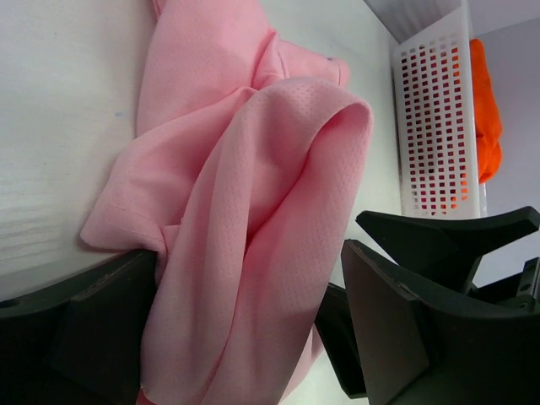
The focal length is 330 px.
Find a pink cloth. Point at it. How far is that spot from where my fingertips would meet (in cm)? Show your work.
Where the fingertips would meet: at (254, 245), depth ≈ 14.9 cm
Pink cloth: at (234, 181), depth ≈ 10.7 cm
Forward = object depth - fingertip depth = 10.7 - 14.9 = -4.2 cm
Right of the fingertips ≈ -0.5 cm
Down from the fingertips ≈ -2.5 cm
Straight-line distance = sqrt(forward^2 + right^2 + down^2) = sqrt((-4.2)^2 + (-0.5)^2 + (-2.5)^2) = 4.9 cm
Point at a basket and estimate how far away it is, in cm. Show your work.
Position in the image: (432, 61)
Edge pixels: (397, 116), (474, 110)
Apparent size = sqrt((474 - 397)^2 + (116 - 110)^2) = 77 px
Real size ≈ 10.4 cm
Distance = focal length * real size / apparent size = 330 * 10.4 / 77 = 44.6 cm
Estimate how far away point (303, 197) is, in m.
0.119
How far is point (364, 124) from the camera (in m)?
0.115
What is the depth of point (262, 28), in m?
0.169
